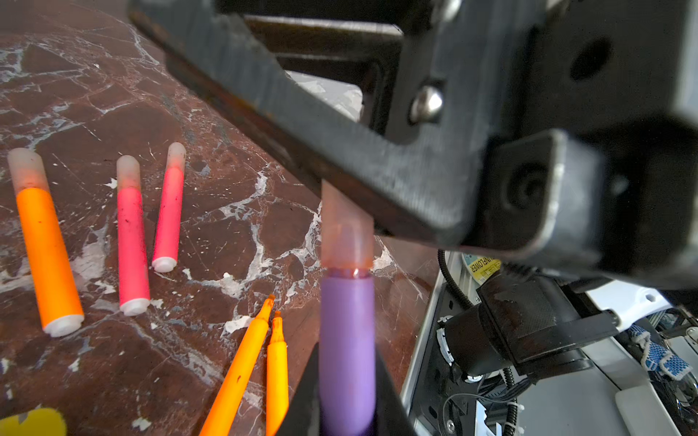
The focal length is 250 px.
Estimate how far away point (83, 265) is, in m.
0.17
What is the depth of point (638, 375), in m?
0.46
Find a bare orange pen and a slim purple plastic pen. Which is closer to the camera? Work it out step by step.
Bare orange pen: at (224, 409), depth ≈ 15.6 cm
Slim purple plastic pen: at (352, 332), depth ≈ 6.1 cm
Depths: 6.1 < 15.6
Closer to the camera: slim purple plastic pen
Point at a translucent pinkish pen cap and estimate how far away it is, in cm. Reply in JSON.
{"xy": [127, 164], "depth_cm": 21.3}
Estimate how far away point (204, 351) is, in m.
0.18
